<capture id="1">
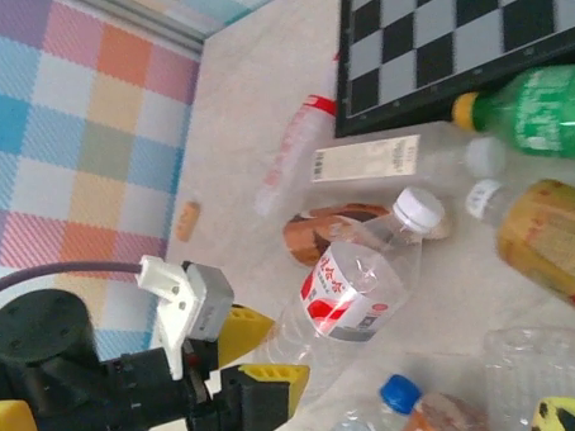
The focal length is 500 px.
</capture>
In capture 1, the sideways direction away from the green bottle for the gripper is left.
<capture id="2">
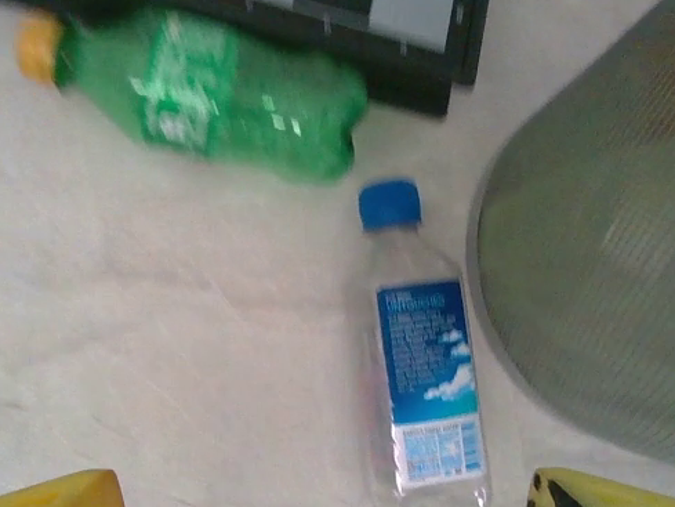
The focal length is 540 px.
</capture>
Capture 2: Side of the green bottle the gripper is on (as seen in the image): right
